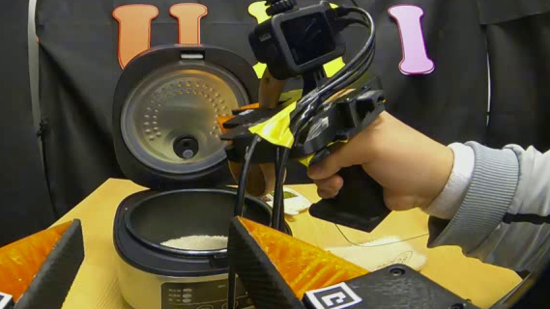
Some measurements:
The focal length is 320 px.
Depth comparison of the spot at (18, 25) and the spot at (254, 76): the farther is the spot at (18, 25).
